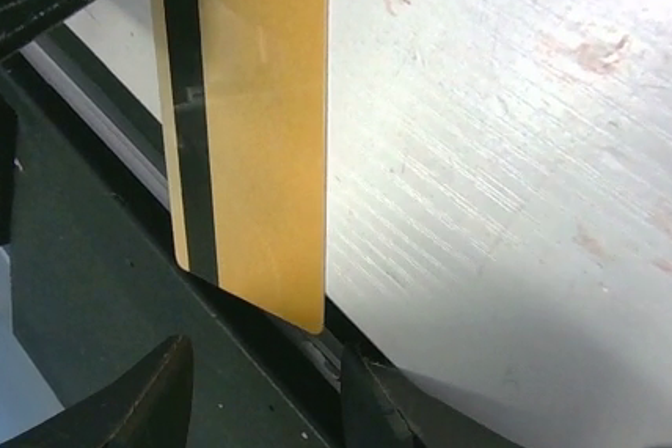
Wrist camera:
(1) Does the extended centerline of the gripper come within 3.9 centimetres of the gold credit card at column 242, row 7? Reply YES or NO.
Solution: NO
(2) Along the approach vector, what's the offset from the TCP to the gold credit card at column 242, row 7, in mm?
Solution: Roughly 37 millimetres ahead of the tips.
